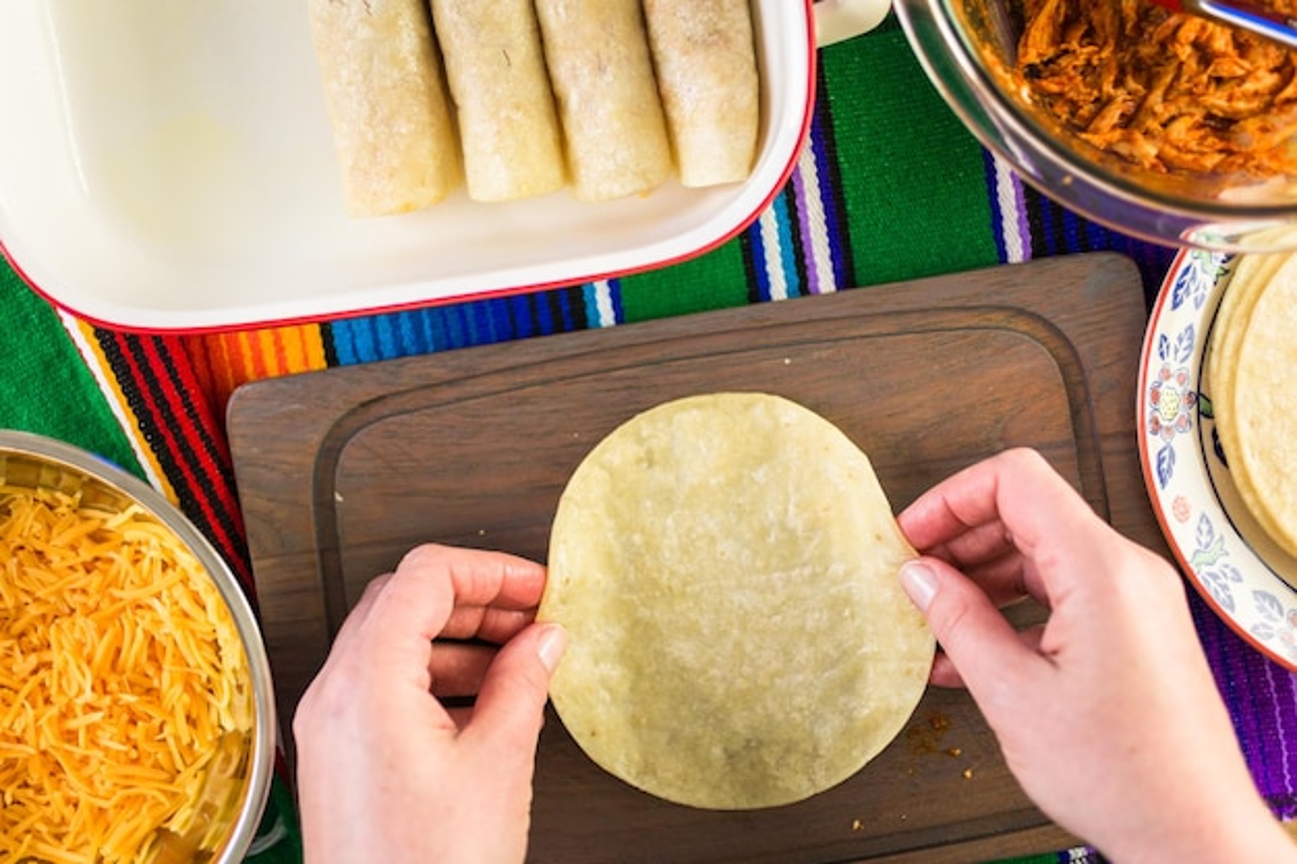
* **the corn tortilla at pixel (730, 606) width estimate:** 153mm.
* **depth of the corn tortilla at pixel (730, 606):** 698mm.
